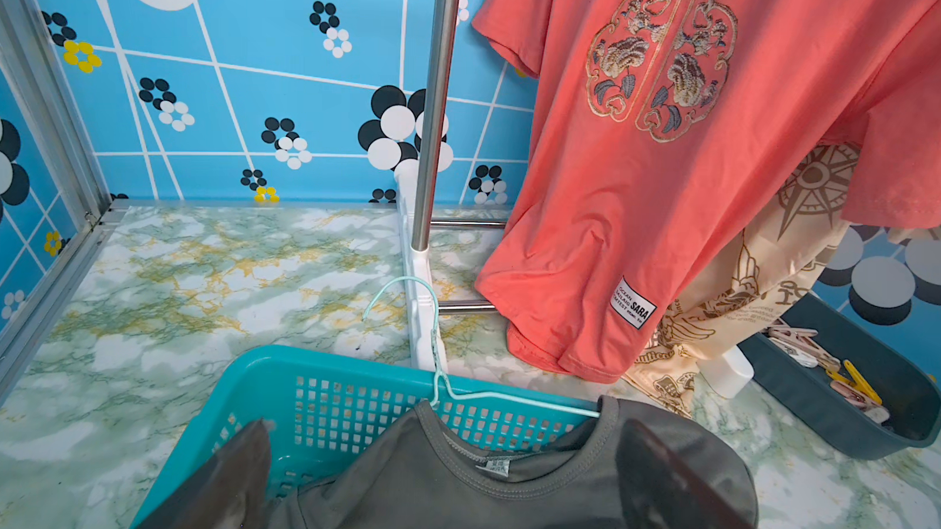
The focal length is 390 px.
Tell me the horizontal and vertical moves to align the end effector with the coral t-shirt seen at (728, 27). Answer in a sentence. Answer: Lining up the fingers on the coral t-shirt means moving them 258 millimeters right and 71 millimeters up.
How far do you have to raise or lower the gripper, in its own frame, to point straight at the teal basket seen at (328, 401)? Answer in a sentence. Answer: For the arm to point straight at the teal basket seen at (328, 401), its up/down shift in the gripper's frame is 199 millimeters down.
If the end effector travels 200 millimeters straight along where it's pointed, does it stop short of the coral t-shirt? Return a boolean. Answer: True
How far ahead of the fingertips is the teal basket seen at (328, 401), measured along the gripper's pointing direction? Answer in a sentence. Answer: The fingertips would come level with the teal basket after a forward move of 174 millimeters.
